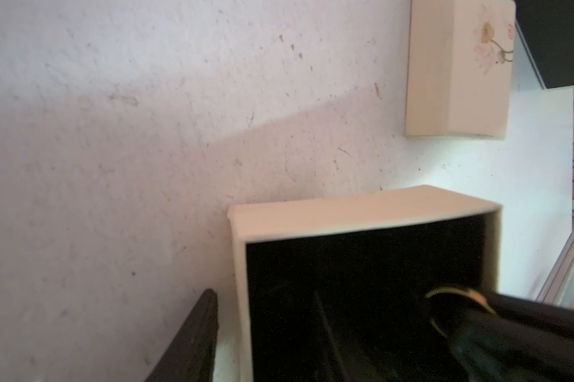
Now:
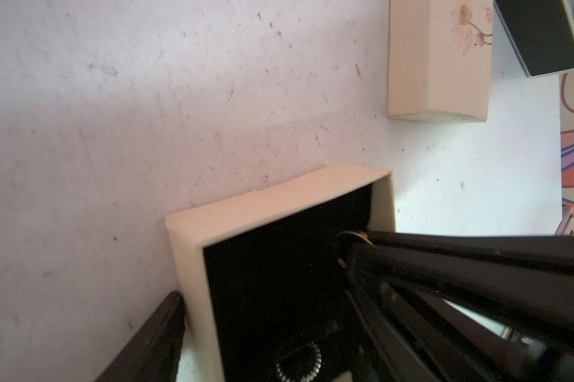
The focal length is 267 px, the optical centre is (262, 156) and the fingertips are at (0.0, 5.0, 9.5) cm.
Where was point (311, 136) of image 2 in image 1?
[330, 159]
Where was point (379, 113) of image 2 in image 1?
[396, 133]
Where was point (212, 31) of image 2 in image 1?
[234, 55]
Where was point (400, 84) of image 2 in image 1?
[420, 103]
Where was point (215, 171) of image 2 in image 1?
[234, 199]
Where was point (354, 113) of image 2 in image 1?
[373, 134]
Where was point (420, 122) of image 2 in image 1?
[437, 140]
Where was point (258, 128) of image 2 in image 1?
[277, 153]
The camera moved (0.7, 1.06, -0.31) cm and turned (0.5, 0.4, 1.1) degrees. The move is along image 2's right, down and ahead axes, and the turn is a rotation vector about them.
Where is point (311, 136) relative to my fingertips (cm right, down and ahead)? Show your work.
Same point in image 1: (330, 159)
Lens distortion: small
With the camera's turn undone = (330, 159) rotated by (-0.5, -0.4, -1.1) degrees = (328, 160)
Disparity in y = 160 - 136 = 24 px
Pixels from centre = 160 - 156 = 4 px
Depth = (focal length × move down - pixels from centre × move ahead) / disparity = (267 × 1.06 - 4 × (-0.31)) / 24 = (283.02 - (-1.24)) / 24 = 284.26 / 24 = 11.8 cm
Right of the camera = (x - centre x) × depth / focal length = (311 - 262) × 11.8 / 267 = 2.2 cm
Down from the camera = (y - centre y) × depth / focal length = (136 - 156) × 11.8 / 267 = -0.9 cm
From the fingertips = (right, down, depth) - fingertips = (2.2, -0.9, 11.8) - (0.0, 5.0, 9.5) = (2.2, -5.9, 2.3) cm
Between the fingers? no
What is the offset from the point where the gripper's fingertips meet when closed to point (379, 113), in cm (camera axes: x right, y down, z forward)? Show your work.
Same point in image 1: (396, 133)
Lens distortion: small, but non-square pixels can throw off triangulation
Estimated depth ≈ 15.3 cm
Right of the camera ≈ 6.7 cm
Down from the camera ≈ -2.3 cm
From the fingertips = (right, down, depth) - fingertips = (6.7, -2.3, 15.3) - (0.0, 5.0, 9.5) = (6.7, -7.3, 5.8) cm
Between the fingers? no
